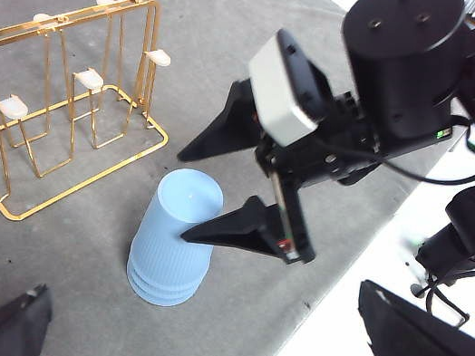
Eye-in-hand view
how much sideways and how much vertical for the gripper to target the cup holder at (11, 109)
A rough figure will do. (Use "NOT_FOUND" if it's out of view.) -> The gripper is lined up with the cup holder at (11, 109) once it moves 17 centimetres to the left and 2 centimetres up.
